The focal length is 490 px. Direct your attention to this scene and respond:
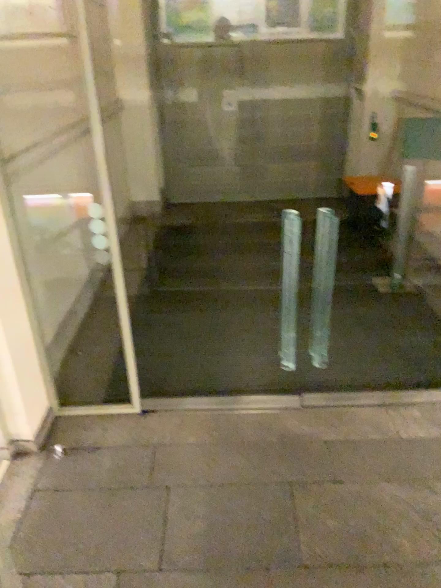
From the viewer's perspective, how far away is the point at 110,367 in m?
4.25

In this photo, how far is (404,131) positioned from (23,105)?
353 cm

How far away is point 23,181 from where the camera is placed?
3879 millimetres

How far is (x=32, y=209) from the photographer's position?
150 inches

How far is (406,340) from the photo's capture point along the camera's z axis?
14.9 feet

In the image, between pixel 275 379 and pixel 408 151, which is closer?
pixel 275 379

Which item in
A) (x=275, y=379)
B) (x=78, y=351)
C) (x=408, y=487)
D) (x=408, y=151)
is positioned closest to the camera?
(x=408, y=487)

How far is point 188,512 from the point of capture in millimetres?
2906

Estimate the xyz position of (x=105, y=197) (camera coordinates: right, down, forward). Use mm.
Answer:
(-703, -556, 3010)

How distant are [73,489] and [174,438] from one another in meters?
0.75

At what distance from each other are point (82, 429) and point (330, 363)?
212 centimetres

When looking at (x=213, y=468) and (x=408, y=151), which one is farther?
(x=408, y=151)

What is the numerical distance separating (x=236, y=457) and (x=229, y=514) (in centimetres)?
46

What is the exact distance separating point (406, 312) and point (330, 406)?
5.66 ft

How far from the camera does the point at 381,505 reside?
115 inches

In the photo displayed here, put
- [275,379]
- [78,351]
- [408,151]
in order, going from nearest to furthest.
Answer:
[275,379], [78,351], [408,151]

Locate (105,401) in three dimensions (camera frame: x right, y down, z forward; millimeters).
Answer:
(-903, 907, 3867)

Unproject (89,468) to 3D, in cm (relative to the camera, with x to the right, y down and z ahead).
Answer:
(-87, 121, 325)

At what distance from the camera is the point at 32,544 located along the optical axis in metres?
2.75

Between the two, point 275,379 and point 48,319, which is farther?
point 48,319

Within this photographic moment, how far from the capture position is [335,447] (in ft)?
11.1

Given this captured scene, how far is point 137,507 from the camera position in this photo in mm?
2951

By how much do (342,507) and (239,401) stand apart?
43.0 inches
